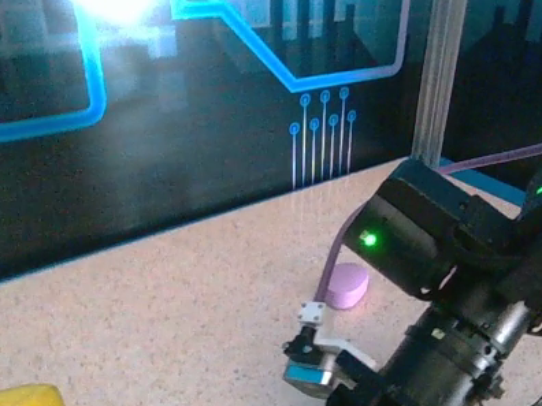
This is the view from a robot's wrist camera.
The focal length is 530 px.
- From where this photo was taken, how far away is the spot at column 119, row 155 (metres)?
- 0.640 metres.
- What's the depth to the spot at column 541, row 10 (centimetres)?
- 71.5 centimetres.
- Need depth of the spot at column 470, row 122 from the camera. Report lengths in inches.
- 33.8 inches.
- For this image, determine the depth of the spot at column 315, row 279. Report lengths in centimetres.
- 58.7 centimetres.
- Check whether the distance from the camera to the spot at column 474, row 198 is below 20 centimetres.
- No.
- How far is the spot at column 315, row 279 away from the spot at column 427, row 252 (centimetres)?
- 29.1 centimetres.
